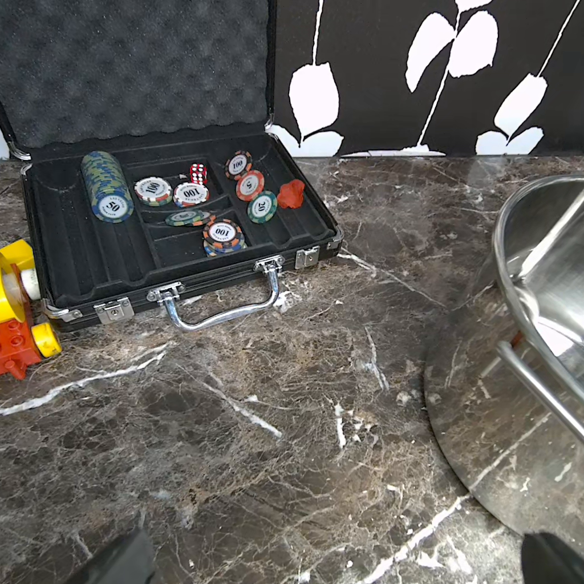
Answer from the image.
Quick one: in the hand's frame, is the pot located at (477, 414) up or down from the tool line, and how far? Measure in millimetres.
Down: 86 millimetres
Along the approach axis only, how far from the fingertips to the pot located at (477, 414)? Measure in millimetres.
~159 millimetres
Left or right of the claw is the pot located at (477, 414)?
Right
